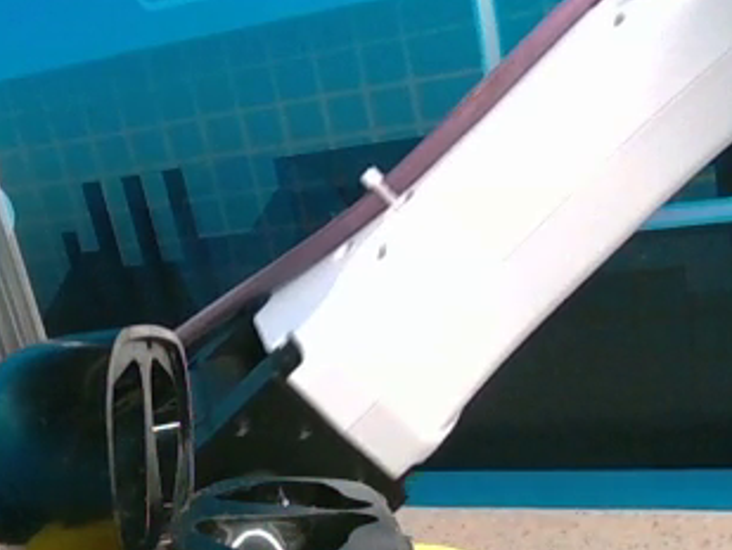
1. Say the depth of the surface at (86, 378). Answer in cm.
6.7 centimetres
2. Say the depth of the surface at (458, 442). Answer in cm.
82.7 centimetres
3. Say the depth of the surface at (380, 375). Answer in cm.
25.8 centimetres
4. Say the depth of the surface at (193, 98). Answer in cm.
77.5 centimetres
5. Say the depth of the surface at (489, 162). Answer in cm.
26.3 centimetres
